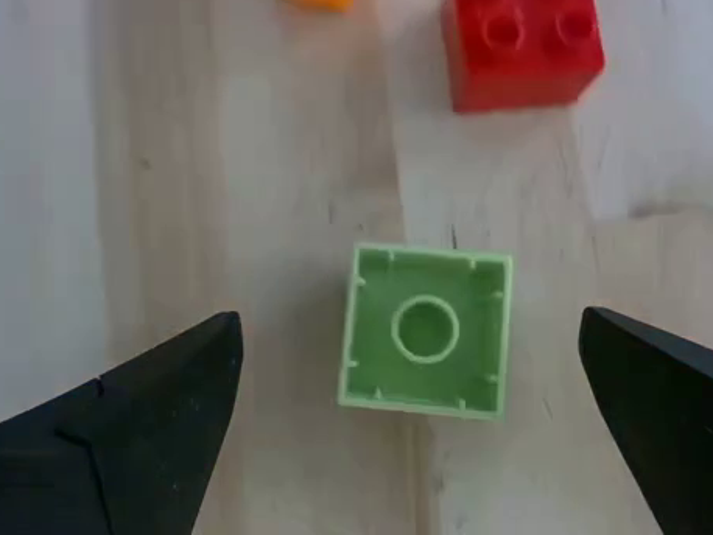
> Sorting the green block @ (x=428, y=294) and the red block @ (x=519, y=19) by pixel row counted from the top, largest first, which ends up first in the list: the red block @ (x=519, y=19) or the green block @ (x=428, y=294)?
The green block.
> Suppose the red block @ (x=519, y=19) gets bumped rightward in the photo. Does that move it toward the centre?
No.
